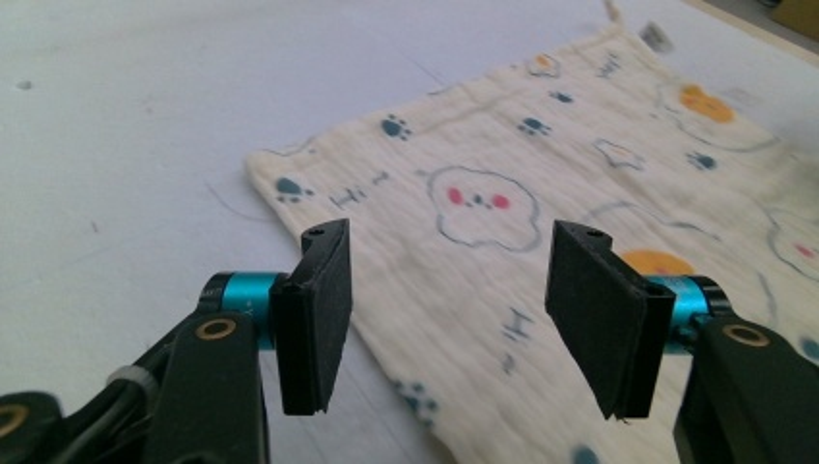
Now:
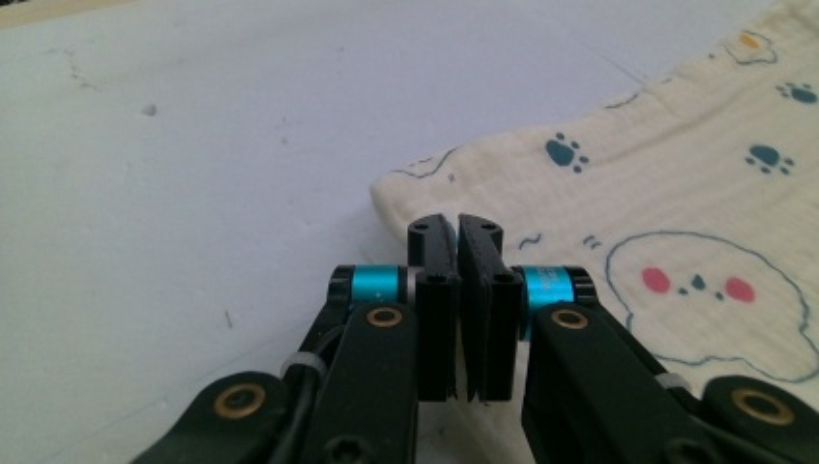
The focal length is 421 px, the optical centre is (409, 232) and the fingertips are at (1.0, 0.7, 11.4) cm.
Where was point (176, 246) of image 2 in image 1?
[50, 182]
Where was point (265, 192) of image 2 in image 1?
[131, 145]
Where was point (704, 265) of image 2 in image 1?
[482, 189]
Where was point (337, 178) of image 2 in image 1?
[195, 138]
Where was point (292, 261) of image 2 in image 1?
[153, 191]
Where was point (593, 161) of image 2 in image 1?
[414, 132]
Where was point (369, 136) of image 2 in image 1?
[226, 110]
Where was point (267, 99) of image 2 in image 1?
[136, 80]
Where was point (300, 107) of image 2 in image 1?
[165, 86]
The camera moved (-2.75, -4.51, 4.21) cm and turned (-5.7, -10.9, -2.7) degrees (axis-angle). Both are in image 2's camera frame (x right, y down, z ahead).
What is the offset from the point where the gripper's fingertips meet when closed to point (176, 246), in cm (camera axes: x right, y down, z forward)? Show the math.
Match in image 1: (50, 182)
Lens distortion: small
Corrected for the turn = (50, 182) rotated by (5.7, 10.9, 2.7) degrees = (169, 135)
Disparity in y = 135 − 246 = -111 px
Pixels from centre = 135 − 232 = -97 px
Depth = (focal length × move down − pixels from centre × move ahead) ÷ disparity = (421 × (-4.51) − (-97) × 4.21) ÷ (-111) = (-1898.71 − (-408.37)) ÷ (-111) = -1490.34 ÷ (-111) = 13.4 cm
Right of the camera = (x − centre x) × depth ÷ focal length = (176 − 409) × 13.4 ÷ 421 = -7.4 cm
Down from the camera = (y − centre y) × depth ÷ focal length = (246 − 232) × 13.4 ÷ 421 = 0.4 cm
Offset = (right, down, depth) − fingertips = (-7.4, 0.4, 13.4) − (1.0, 0.7, 11.4) = (-8.4, -0.3, 2.0) cm
Between the fingers? no
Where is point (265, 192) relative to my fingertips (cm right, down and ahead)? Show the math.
Match in image 1: (131, 145)
Lens distortion: small
Corrected for the turn = (131, 145) rotated by (5.7, 10.9, 2.7) degrees = (234, 101)
Disparity in y = 101 − 192 = -91 px
Pixels from centre = 101 − 232 = -131 px
Depth = (focal length × move down − pixels from centre × move ahead) ÷ disparity = (421 × (-4.51) − (-131) × 4.21) ÷ (-91) = (-1898.71 − (-551.51)) ÷ (-91) = -1347.2 ÷ (-91) = 14.8 cm
Right of the camera = (x − centre x) × depth ÷ focal length = (265 − 409) × 14.8 ÷ 421 = -5.1 cm
Down from the camera = (y − centre y) × depth ÷ focal length = (192 − 232) × 14.8 ÷ 421 = -1.4 cm
Offset = (right, down, depth) − fingertips = (-5.1, -1.4, 14.8) − (1.0, 0.7, 11.4) = (-6.1, -2.1, 3.4) cm
Between the fingers? no
